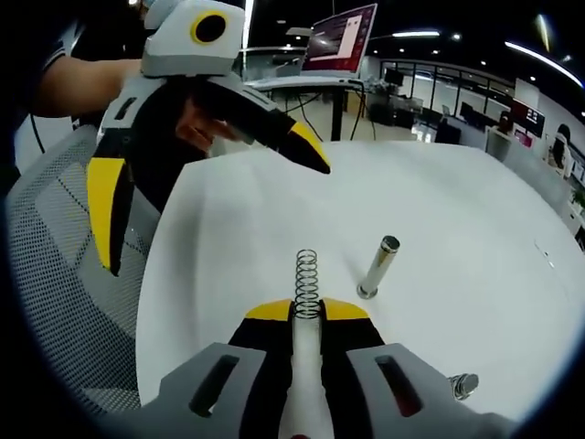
the spot at pixel (x=274, y=55) depth: 3.802 m
depth reading for the spring @ (x=306, y=273): 0.156 m
Distance (the spot at pixel (x=433, y=330), the spot at pixel (x=198, y=142)): 0.274 m
closest between the pin @ (x=377, y=265) and the spot at pixel (x=420, y=156): The pin @ (x=377, y=265)
more distant: the spot at pixel (x=198, y=142) or the spot at pixel (x=433, y=330): The spot at pixel (x=198, y=142)
the spot at pixel (x=337, y=190) camera distance: 0.256 m
true distance the spot at pixel (x=274, y=55) to the spring @ (x=306, y=273): 5.727 m
the spot at pixel (x=316, y=149) camera range: 0.150 m
